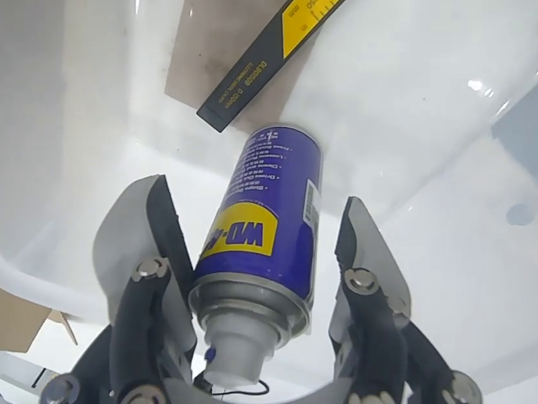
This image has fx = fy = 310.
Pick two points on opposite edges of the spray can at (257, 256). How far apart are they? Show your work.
Actual span ~ 4.1 cm
Edges: (201, 252), (314, 261)
Span in pixels = sqrt((314 - 201)**2 + (261 - 252)**2) = 113 px
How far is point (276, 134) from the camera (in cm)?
14.7
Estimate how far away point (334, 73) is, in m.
0.139
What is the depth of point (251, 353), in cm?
9.5
